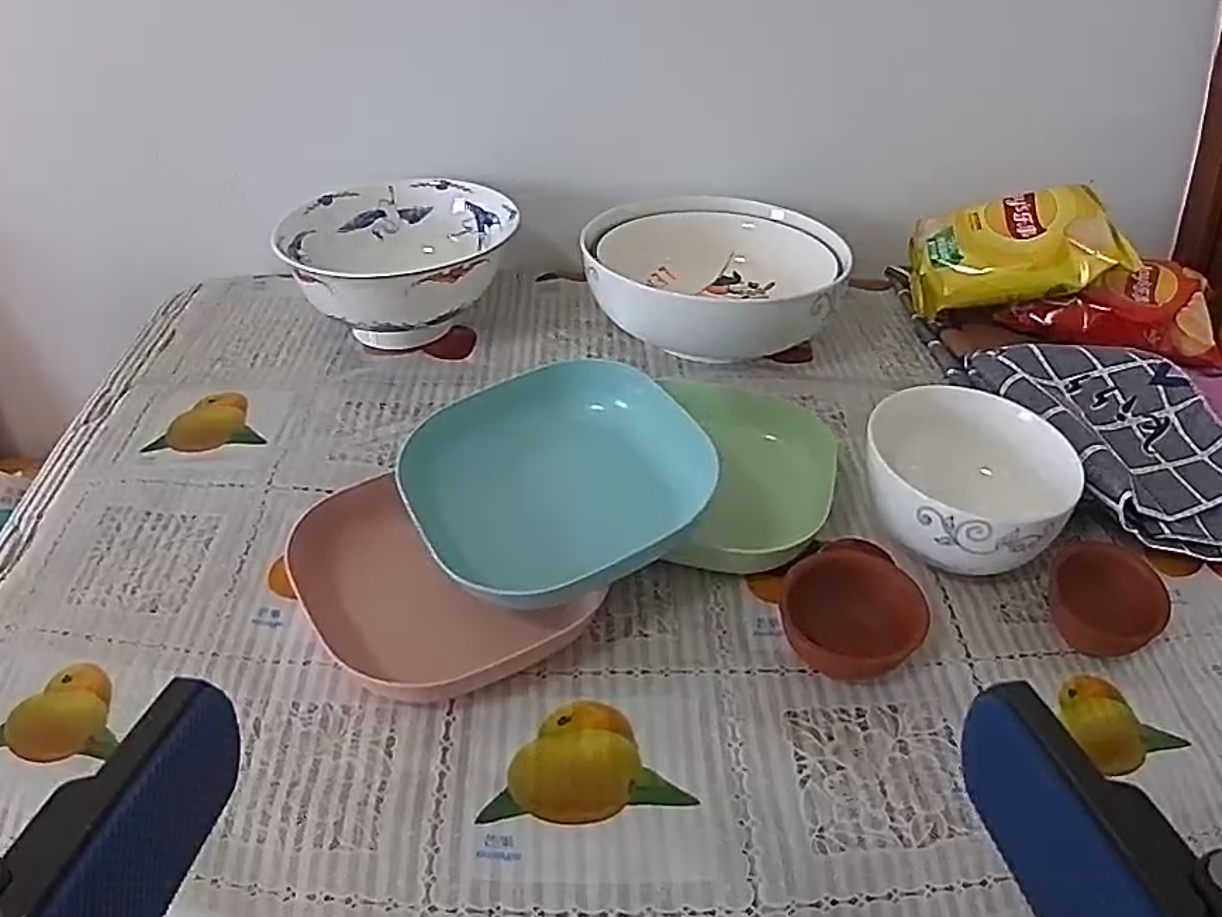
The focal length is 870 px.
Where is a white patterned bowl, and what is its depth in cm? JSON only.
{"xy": [972, 482], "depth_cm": 46.7}
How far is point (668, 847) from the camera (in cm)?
30.9
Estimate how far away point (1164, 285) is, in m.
0.588
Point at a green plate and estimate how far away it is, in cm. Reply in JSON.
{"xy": [776, 450], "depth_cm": 50.9}
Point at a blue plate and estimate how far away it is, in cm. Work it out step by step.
Location: (565, 475)
Opposite edges: (424, 542), (691, 418)
Size in the image = √((691 - 424)² + (542 - 418)²) = 294 px
Physical size ≈ 14.2 cm
Depth = focal length × physical size / size in the image = 870 × 14.2 / 294 = 42.0 cm
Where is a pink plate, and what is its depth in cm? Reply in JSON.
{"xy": [378, 596], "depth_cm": 40.7}
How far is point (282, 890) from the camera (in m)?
0.283
